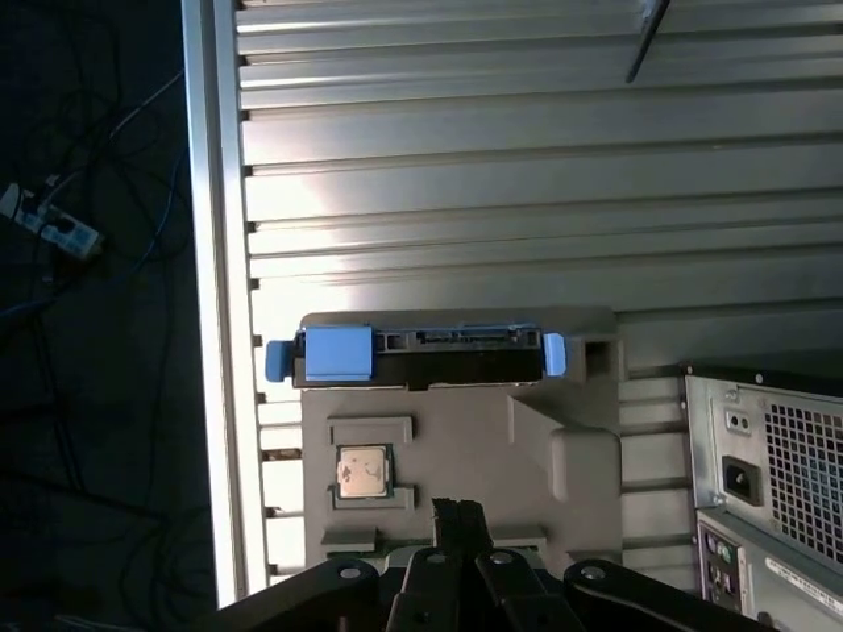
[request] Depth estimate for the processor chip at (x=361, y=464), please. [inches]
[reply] Maybe 13.6 inches.
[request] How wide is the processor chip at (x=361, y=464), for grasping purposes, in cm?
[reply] roughly 3.3 centimetres
